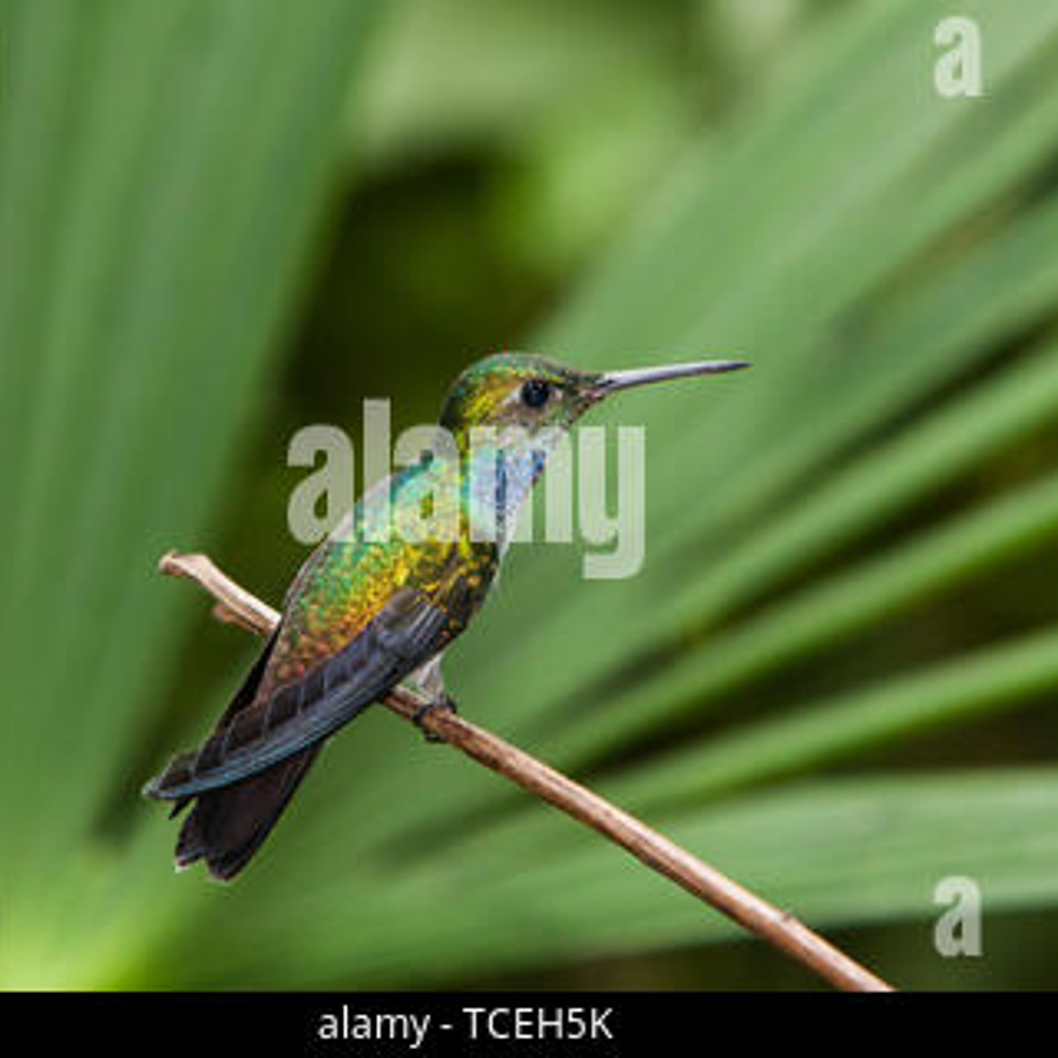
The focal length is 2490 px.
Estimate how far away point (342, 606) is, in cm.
30.4
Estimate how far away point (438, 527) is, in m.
0.303
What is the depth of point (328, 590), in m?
0.304
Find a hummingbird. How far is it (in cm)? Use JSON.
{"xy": [381, 600], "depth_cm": 30.4}
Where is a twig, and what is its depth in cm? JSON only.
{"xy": [570, 798], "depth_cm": 27.9}
